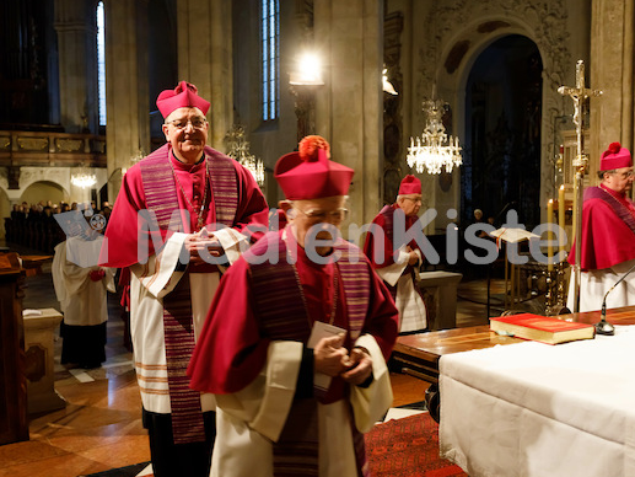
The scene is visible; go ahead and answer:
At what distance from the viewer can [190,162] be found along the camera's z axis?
10.3ft

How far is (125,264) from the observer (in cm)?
290

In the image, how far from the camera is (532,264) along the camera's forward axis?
9.74m

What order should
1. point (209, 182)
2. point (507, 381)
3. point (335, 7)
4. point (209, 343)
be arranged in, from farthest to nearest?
1. point (335, 7)
2. point (209, 182)
3. point (507, 381)
4. point (209, 343)

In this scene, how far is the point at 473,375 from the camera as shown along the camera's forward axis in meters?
2.50

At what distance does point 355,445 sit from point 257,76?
20789 mm

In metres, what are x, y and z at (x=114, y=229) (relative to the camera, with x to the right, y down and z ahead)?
(-0.94, -0.04, 2.95)

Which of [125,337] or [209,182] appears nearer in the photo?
[209,182]

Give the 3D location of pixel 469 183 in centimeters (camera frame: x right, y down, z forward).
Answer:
(420, -151, 1762)

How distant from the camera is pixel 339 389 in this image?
2.05 metres

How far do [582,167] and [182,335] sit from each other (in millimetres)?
2865

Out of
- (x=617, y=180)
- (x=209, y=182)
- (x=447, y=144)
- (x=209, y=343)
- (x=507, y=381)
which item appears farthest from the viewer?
(x=447, y=144)

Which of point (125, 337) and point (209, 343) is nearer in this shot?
point (209, 343)

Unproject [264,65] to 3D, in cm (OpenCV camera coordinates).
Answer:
(-180, -588, 2168)

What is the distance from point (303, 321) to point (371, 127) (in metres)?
5.41

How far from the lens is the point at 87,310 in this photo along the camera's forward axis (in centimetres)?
621

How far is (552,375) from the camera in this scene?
2.33 meters

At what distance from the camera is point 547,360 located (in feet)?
8.29

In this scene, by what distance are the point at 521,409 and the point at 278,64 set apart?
19.8m

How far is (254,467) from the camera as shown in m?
2.03

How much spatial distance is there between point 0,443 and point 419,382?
3277 millimetres

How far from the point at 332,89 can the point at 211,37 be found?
5360 mm

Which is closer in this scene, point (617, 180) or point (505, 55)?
point (617, 180)
